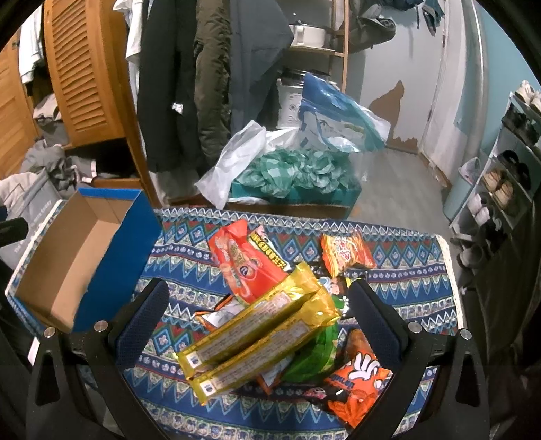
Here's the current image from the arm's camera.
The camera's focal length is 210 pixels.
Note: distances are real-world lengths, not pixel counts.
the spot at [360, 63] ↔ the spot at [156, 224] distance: 108.3 centimeters
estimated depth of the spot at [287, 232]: 40.7 centimeters
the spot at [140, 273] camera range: 33.9 centimeters
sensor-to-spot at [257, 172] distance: 51.6 centimeters
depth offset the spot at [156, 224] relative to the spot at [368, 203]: -67.2 centimeters
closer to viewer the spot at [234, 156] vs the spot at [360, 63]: the spot at [234, 156]
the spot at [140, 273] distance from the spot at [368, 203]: 107.5 centimeters
